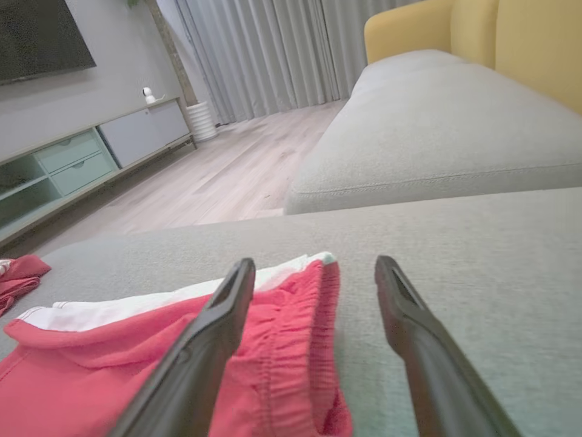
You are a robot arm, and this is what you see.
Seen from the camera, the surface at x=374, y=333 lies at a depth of 18 cm.
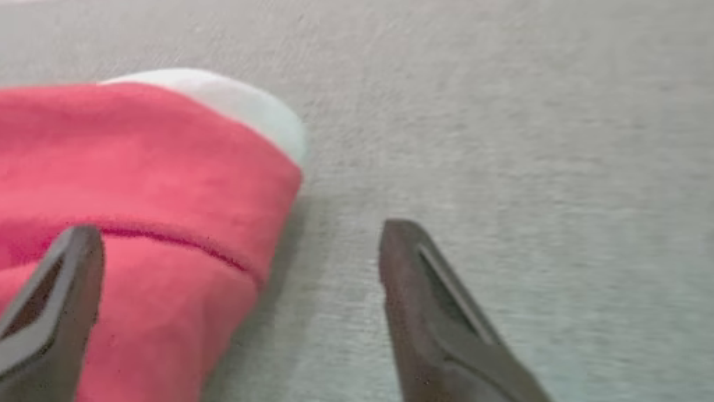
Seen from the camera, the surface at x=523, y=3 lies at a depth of 27 cm.
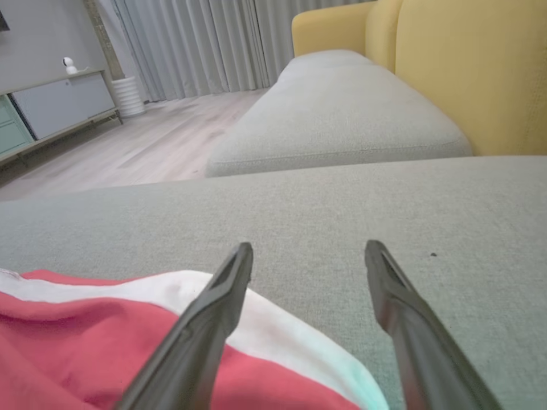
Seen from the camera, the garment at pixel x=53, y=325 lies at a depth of 16 cm.
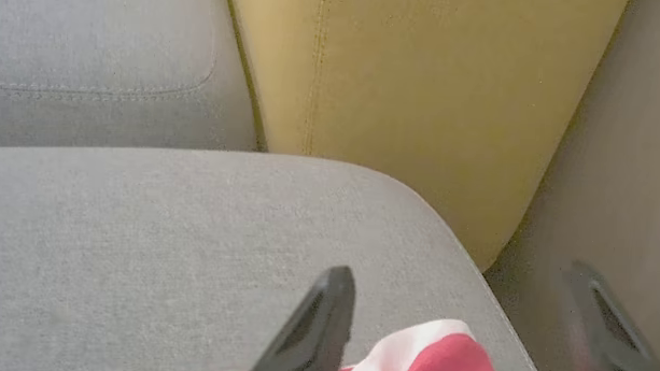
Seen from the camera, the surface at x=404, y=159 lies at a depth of 50 cm.
